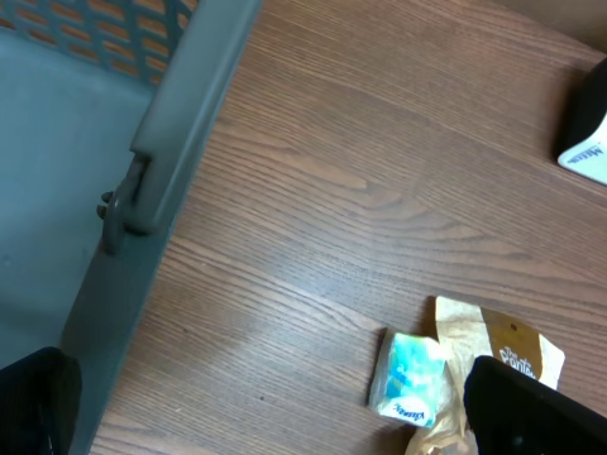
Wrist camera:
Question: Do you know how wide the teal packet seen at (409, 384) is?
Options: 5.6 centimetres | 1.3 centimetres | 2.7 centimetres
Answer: 5.6 centimetres

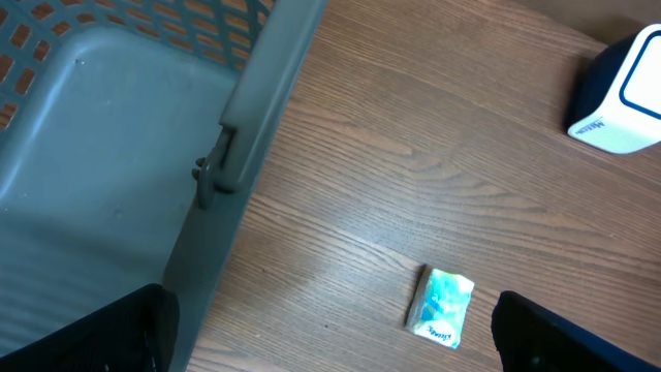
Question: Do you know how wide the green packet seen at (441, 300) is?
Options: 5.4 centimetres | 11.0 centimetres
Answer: 5.4 centimetres

